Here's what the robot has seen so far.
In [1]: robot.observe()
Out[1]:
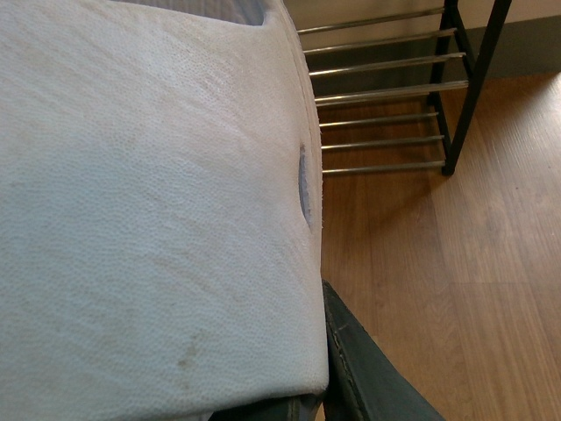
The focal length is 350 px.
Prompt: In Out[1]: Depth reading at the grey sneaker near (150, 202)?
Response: 5.8cm

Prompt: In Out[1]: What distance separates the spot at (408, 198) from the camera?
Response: 59.3cm

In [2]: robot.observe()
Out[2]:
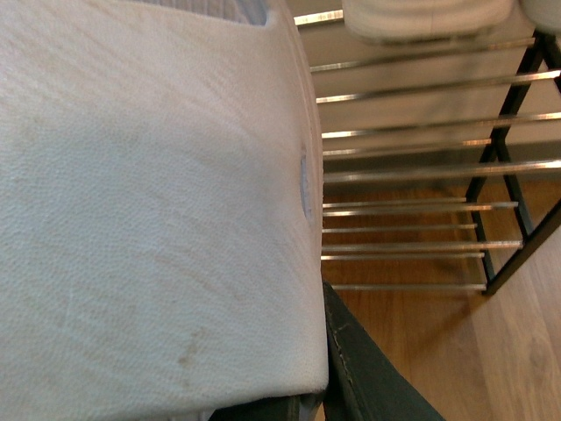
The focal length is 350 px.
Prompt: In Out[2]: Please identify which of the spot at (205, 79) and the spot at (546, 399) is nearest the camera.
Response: the spot at (205, 79)

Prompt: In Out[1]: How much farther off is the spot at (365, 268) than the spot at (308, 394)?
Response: 48.3cm

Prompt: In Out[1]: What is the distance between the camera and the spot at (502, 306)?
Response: 47.9cm

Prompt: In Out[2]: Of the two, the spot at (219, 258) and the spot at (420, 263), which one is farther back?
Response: the spot at (420, 263)

